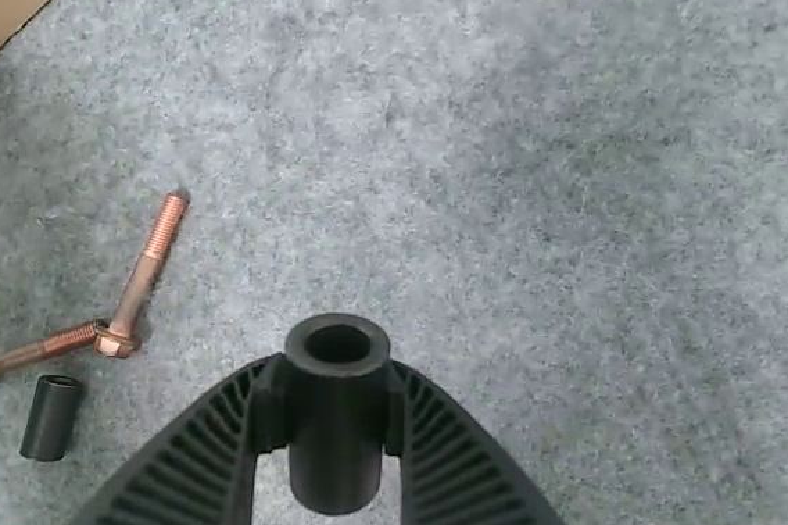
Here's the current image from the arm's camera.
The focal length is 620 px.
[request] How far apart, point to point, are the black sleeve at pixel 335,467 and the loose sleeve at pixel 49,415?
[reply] Estimated: 7.8 inches.
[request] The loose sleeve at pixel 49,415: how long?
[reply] Roughly 1.5 inches at its longest.
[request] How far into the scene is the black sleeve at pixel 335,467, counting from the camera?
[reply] Somewhere near 4.9 inches.
